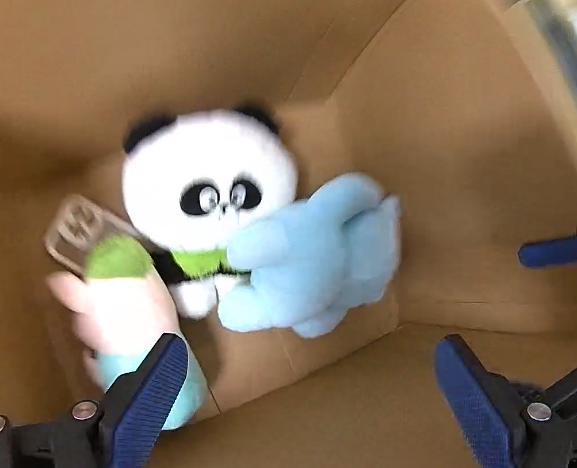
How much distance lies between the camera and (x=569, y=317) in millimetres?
173

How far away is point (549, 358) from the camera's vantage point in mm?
163

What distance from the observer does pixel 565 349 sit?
0.162 meters

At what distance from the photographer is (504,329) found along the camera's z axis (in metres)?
0.219

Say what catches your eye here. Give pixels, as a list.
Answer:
- pale blue plush (316, 252)
- panda plush (209, 177)
